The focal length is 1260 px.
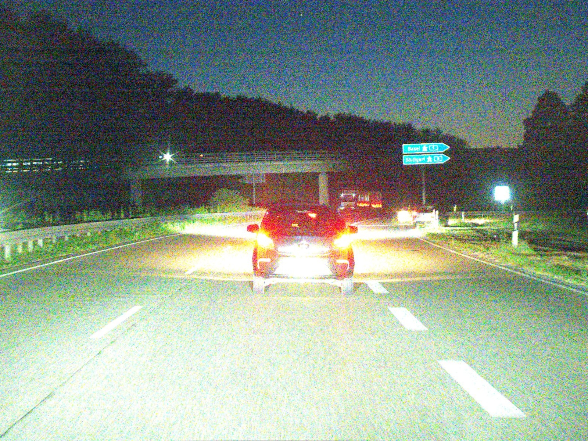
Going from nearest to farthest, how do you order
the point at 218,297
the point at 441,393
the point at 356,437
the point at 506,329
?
1. the point at 356,437
2. the point at 441,393
3. the point at 506,329
4. the point at 218,297

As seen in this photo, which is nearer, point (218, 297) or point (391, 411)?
point (391, 411)

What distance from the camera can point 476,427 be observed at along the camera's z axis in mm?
8657

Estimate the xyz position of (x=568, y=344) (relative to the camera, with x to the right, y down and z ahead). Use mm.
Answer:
(2989, 1344, 13798)

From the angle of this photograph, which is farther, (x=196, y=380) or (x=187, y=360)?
(x=187, y=360)

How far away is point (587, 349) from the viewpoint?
1332 centimetres

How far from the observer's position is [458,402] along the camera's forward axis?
978cm

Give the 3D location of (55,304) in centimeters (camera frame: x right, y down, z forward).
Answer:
(-344, 120, 1811)

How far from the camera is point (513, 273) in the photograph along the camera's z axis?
27000mm

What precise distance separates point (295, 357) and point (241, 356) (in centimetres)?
54

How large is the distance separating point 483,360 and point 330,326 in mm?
3500

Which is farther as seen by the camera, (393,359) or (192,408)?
(393,359)

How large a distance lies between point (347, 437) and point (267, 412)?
3.40 feet

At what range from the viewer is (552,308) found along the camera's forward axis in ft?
60.4

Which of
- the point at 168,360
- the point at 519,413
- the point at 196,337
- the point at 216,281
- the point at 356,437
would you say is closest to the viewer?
the point at 356,437

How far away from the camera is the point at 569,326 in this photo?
15735mm

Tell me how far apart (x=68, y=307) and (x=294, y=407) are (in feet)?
28.9

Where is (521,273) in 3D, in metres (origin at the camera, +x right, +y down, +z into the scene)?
(4.85, 1.13, 26.93)

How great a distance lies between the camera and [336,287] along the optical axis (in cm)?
1903

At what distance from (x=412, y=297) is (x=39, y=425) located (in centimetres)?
1219

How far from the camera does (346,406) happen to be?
945 centimetres

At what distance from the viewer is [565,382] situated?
10.9m

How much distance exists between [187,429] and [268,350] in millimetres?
4504
